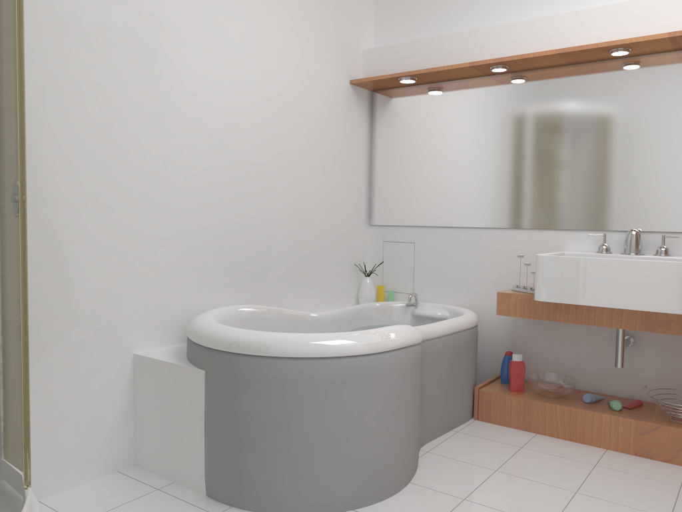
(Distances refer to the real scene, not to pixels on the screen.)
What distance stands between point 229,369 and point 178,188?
0.94 m

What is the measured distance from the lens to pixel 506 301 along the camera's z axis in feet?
10.1

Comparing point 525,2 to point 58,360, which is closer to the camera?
point 58,360

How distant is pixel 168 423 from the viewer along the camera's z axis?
7.89 ft

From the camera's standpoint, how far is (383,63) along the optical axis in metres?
3.72

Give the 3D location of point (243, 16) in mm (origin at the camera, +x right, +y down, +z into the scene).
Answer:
(-487, -1194, 2945)

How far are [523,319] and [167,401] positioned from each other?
2032 mm

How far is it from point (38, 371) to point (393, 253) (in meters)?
2.29

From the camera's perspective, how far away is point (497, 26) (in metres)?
3.28

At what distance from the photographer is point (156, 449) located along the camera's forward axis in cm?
246

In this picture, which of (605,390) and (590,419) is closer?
(590,419)

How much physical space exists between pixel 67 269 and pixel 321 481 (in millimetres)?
1247

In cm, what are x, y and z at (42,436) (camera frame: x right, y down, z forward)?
(-112, 68, 222)

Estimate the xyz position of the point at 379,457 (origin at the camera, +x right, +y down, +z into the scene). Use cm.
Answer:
(15, 76, 224)

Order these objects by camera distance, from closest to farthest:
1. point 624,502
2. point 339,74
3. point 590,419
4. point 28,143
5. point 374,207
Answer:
point 28,143, point 624,502, point 590,419, point 339,74, point 374,207

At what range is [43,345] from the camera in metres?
2.21

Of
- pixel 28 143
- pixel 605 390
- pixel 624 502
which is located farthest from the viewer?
pixel 605 390

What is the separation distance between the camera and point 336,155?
364cm

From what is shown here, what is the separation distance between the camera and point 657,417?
279cm

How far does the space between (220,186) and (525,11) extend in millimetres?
1974

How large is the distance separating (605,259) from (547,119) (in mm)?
1006

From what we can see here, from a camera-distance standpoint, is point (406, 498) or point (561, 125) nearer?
point (406, 498)

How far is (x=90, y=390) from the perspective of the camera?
2.37 m
